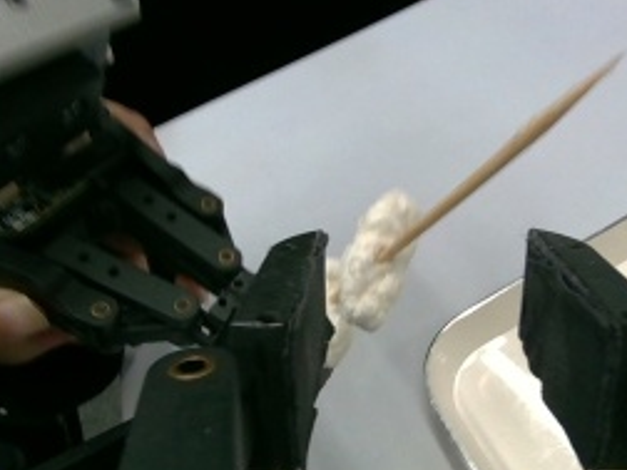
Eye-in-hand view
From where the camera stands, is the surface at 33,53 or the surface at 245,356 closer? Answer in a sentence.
When the surface at 33,53 and the surface at 245,356 are compared by distance to the camera, the closer is the surface at 245,356.
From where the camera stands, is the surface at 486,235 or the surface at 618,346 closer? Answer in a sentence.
When the surface at 486,235 and the surface at 618,346 are compared by distance to the camera, the closer is the surface at 618,346.
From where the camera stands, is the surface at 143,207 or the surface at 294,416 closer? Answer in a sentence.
When the surface at 143,207 and the surface at 294,416 are compared by distance to the camera, the closer is the surface at 294,416.
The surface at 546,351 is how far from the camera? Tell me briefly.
The surface at 546,351 is at a depth of 87 millimetres.
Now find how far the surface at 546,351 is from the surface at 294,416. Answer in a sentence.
Taking depth into account, the surface at 294,416 and the surface at 546,351 are 44 millimetres apart.
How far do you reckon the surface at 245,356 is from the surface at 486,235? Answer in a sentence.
The Euclidean distance from the surface at 245,356 to the surface at 486,235 measures 214 millimetres.
